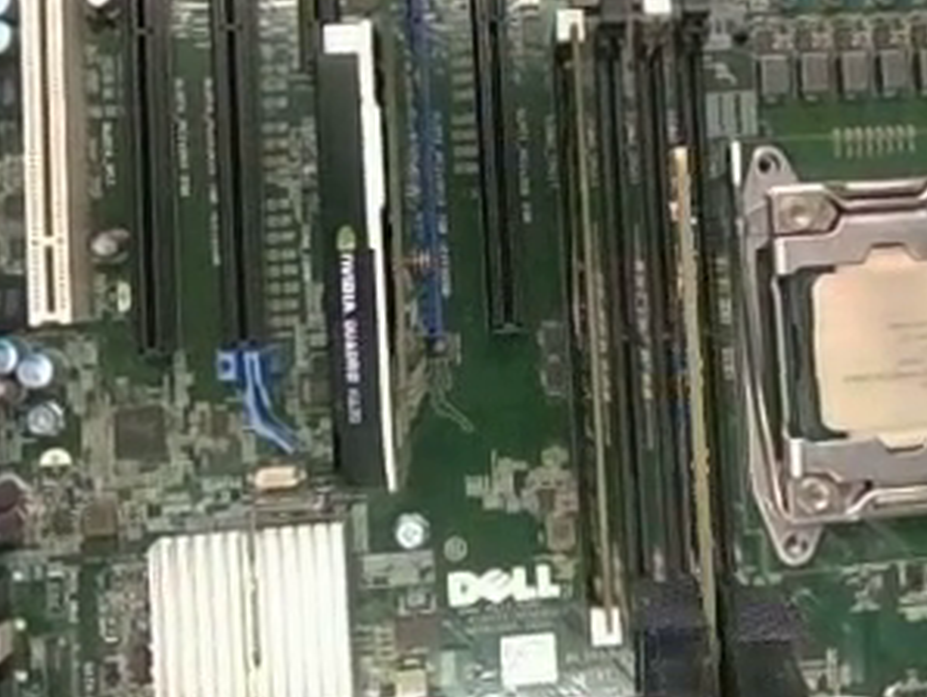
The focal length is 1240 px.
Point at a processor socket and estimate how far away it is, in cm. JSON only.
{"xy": [894, 390], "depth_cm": 30.4}
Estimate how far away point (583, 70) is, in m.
0.303
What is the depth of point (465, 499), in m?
0.297
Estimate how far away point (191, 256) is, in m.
0.292
